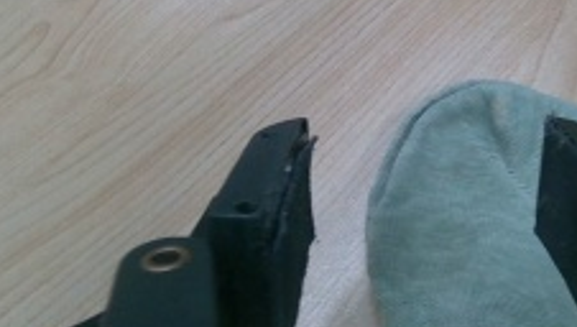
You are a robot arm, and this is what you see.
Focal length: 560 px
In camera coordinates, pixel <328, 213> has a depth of 16.6 cm.
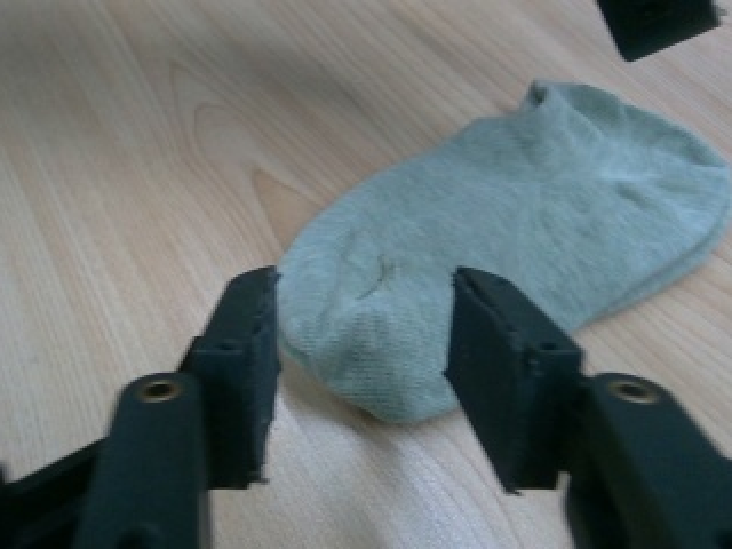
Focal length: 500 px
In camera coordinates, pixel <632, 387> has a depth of 7.1 cm.
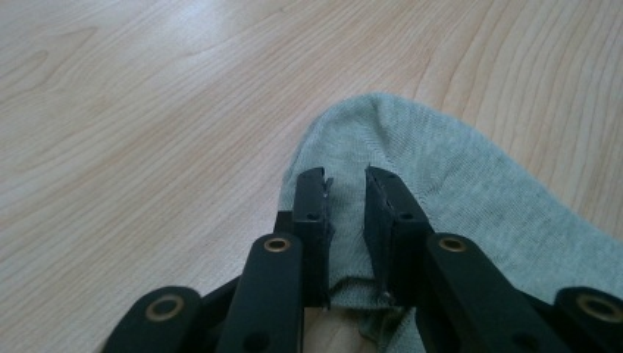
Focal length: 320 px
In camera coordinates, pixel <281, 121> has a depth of 14.0 cm.
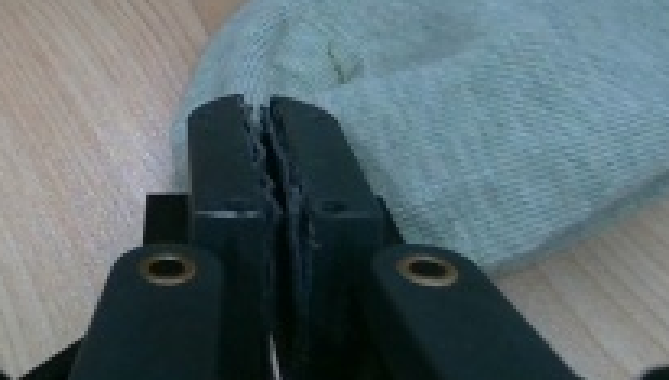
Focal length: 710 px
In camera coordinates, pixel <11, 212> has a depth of 12.6 cm.
